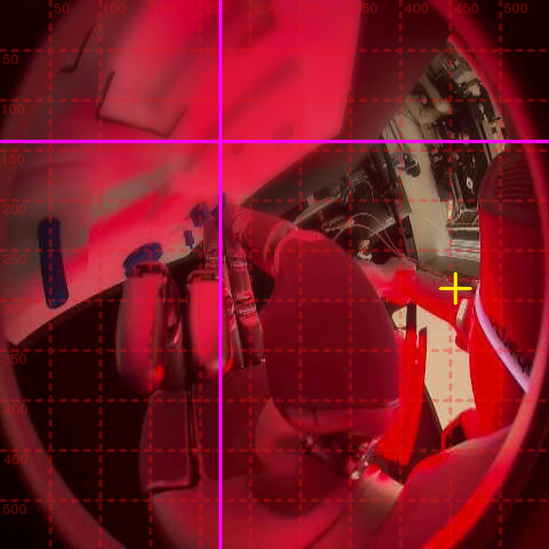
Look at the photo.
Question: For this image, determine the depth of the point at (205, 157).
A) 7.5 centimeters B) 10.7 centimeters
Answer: B

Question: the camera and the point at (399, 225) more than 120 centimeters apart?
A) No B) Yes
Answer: A

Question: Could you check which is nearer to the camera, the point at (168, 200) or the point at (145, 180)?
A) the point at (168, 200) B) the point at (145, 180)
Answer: B

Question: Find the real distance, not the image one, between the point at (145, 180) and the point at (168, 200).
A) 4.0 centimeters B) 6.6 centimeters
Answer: A

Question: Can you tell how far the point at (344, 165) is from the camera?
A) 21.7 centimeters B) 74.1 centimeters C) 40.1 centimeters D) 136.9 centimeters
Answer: C

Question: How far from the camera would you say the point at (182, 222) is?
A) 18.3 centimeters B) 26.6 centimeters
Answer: A

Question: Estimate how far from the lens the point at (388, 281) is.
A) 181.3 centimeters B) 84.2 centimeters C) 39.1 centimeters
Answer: C

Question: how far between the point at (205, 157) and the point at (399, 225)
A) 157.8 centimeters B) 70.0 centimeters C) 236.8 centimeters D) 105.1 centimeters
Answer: B

